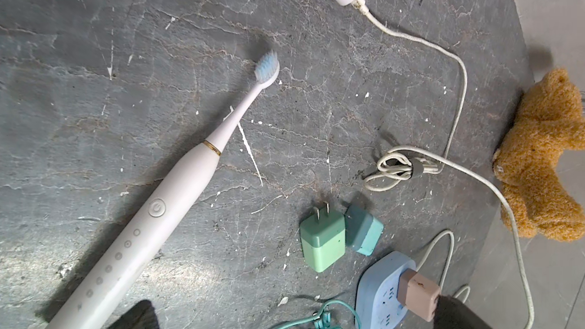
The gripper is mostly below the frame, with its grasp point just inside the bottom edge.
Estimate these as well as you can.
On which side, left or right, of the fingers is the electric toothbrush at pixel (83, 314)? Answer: It's left for the electric toothbrush at pixel (83, 314).
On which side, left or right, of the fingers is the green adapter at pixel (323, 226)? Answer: It's right for the green adapter at pixel (323, 226).
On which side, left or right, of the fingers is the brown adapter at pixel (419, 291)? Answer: It's right for the brown adapter at pixel (419, 291).
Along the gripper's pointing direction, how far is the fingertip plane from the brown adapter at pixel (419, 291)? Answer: Roughly 18.9 cm.
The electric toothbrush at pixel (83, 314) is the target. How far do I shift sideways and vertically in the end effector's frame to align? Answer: Go 12.0 cm to the left and 6.0 cm down.
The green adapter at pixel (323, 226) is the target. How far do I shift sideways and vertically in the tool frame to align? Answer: Aligning the claw with the green adapter at pixel (323, 226) in the gripper's frame takes 2.4 cm to the right and 9.2 cm down.
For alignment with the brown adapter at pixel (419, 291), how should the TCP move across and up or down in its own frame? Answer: In gripper coordinates, pointing the fingers straight at the brown adapter at pixel (419, 291) calls for a shift of 15.1 cm to the right and 21.8 cm down.
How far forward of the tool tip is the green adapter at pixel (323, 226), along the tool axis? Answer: About 15.4 cm, forward only.
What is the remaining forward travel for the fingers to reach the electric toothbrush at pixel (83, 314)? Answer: 4.5 cm.
